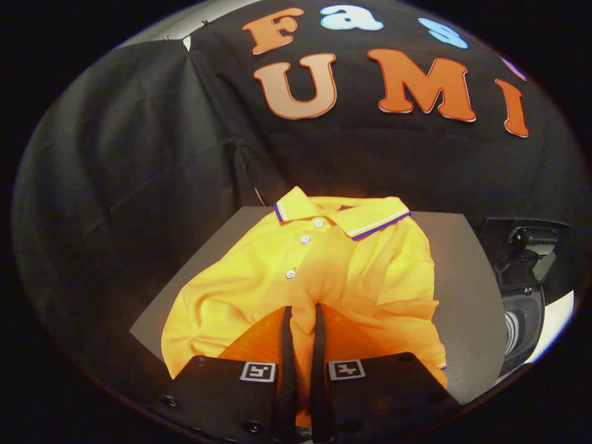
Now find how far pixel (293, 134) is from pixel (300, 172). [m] 0.209 m
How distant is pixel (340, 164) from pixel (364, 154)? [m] 0.114 m
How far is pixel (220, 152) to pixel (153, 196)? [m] 0.362 m
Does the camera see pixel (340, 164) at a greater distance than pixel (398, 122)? yes
